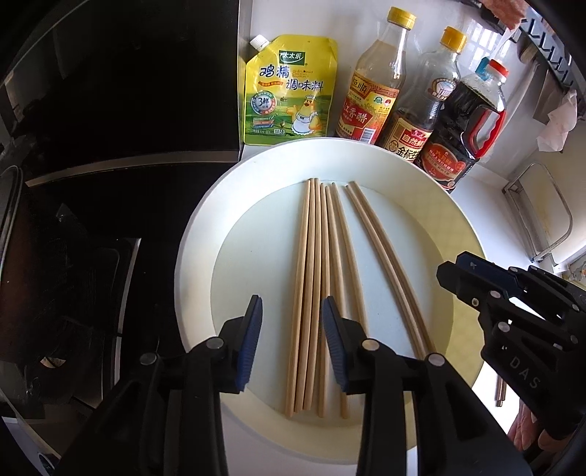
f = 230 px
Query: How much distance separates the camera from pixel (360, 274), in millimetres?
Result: 210 millimetres
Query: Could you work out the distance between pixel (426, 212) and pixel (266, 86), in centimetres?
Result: 27 centimetres
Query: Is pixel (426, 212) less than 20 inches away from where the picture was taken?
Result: yes
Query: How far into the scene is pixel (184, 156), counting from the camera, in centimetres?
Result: 28 centimetres
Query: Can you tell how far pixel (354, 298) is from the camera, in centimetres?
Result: 20 centimetres
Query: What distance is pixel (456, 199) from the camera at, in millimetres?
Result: 331 millimetres
